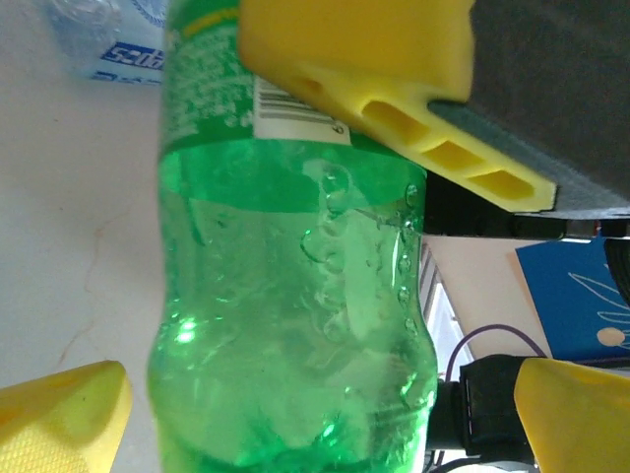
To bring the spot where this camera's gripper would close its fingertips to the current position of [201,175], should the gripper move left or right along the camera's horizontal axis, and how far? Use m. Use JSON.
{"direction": "left", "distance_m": 0.022}

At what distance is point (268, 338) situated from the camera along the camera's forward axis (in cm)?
6.9

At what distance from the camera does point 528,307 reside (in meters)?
0.634

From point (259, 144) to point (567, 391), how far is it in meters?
0.076

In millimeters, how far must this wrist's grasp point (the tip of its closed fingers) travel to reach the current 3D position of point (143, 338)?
140

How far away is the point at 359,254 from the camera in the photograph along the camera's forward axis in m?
0.070

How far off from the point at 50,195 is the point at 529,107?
0.655 feet

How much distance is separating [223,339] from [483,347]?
28.65 inches

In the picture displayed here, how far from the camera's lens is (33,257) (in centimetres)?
16.7

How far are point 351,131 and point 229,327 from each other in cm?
4.1

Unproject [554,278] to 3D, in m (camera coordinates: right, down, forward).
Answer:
(0.364, 0.064, 0.584)

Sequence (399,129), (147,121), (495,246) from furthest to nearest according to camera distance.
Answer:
(495,246) > (147,121) > (399,129)

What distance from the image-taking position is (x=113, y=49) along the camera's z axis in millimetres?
180

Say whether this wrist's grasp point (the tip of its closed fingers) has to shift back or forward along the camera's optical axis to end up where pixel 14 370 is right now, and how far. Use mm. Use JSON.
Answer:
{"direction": "forward", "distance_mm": 59}

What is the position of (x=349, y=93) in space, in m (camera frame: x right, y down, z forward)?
(0.005, -0.021, 0.057)

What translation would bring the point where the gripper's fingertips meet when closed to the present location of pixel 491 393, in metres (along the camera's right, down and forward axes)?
(0.149, 0.099, 0.234)

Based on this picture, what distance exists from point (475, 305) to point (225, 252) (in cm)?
67.6

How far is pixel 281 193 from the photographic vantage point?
6.8cm

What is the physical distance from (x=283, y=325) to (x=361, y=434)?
0.025 metres

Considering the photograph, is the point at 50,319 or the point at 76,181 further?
the point at 76,181

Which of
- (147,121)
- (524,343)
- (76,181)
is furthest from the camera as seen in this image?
(524,343)

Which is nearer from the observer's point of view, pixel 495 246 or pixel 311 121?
pixel 311 121

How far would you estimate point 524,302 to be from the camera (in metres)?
0.633

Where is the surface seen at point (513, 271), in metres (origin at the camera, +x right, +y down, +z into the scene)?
(0.317, 0.057, 0.617)

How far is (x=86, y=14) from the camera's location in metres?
0.162

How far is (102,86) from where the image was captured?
0.714 feet
